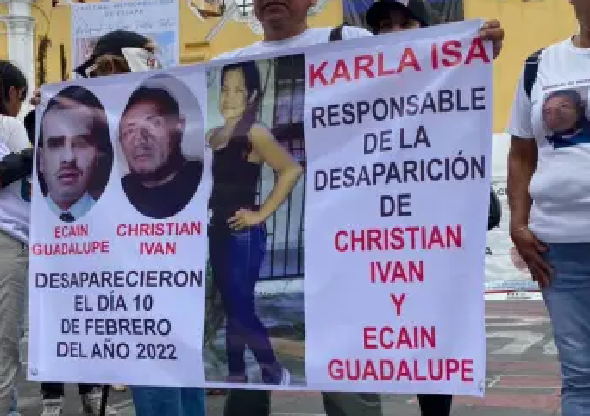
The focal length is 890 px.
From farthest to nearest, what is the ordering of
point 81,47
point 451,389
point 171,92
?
point 81,47 > point 171,92 > point 451,389

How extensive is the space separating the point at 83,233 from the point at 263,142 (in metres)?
0.83

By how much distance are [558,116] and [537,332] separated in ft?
22.8

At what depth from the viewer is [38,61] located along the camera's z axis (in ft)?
78.6

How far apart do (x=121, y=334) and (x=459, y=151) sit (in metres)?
1.39

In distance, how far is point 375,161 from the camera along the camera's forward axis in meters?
2.88

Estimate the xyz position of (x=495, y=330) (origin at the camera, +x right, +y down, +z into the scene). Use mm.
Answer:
(2142, 1315, 9688)

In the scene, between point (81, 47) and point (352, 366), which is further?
point (81, 47)

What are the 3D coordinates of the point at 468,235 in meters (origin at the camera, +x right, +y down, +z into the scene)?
(0.52, 0.08, 2.73)

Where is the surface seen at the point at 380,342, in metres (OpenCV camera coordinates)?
(0.27, 0.42, 2.80)

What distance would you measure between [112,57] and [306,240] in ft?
4.21

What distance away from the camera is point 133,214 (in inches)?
129

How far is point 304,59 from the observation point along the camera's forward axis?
3.03 metres

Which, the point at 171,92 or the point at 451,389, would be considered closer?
the point at 451,389

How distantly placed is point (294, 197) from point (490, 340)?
6178 millimetres

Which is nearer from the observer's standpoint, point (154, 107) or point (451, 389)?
point (451, 389)

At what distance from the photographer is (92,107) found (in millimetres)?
3437

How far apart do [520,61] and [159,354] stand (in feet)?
77.6

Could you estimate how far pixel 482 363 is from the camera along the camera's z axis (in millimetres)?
2677

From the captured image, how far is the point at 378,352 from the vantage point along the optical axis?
279cm

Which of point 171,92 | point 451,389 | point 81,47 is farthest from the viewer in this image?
point 81,47

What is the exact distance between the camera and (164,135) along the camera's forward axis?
10.6ft

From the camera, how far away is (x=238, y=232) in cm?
305
